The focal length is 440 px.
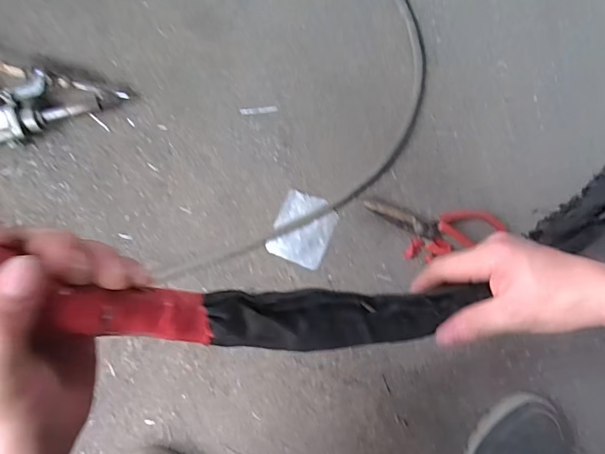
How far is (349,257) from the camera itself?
1.828 feet

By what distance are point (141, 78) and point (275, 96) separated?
0.537ft

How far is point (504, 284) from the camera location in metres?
0.36

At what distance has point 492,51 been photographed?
591 millimetres

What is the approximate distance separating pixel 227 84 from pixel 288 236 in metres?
0.20

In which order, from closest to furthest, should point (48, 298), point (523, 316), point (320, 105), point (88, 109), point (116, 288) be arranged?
point (48, 298), point (116, 288), point (523, 316), point (88, 109), point (320, 105)

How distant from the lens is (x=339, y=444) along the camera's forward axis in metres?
0.55

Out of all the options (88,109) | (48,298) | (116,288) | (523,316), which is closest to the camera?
(48,298)

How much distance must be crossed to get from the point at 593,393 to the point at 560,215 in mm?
264

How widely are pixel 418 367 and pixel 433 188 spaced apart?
0.755ft

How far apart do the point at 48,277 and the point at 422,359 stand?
47.3 cm

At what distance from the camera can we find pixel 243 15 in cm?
55.8

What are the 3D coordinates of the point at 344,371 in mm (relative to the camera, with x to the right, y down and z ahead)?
(52, 178, 548)

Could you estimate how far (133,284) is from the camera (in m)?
0.24

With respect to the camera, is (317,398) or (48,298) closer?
(48,298)

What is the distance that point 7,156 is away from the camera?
51.2cm

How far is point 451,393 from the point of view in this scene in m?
0.57

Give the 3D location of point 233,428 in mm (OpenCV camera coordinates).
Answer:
(-82, 239, 526)

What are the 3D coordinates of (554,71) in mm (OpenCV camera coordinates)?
(346, -213, 609)

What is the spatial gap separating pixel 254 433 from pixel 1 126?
1.494 ft

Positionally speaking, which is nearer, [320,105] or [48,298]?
[48,298]

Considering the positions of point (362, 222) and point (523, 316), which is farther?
point (362, 222)

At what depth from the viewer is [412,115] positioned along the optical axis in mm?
566
